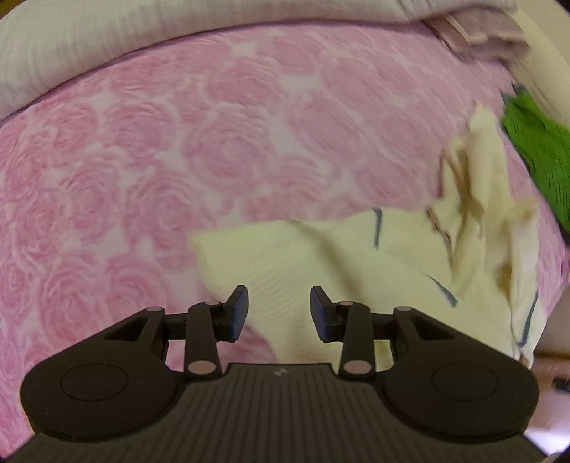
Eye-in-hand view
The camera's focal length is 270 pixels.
Need the closer of the pink bed located at [142, 160] and the surface at [419, 140] to the camera.
Answer:
pink bed located at [142, 160]
Determine the distance from the surface at [481, 97] to the pink bed located at [142, 160]. [mm]
Answer:
793
i need the depth for the surface at [481, 97]
[mm]
Answer:
494
Give the depth of the surface at [326, 413] relative to the camera. [mm]
Answer:
48
Distance, the surface at [415, 82] to the surface at [334, 21], in mm?
Answer:
229
Along the optical axis, what's the offset from the surface at [324, 159] to the surface at [334, 21], in mm?
Answer:
96
Would you say the surface at [415, 82] or the surface at [211, 165] is farther from the camera?
Answer:
surface at [415, 82]
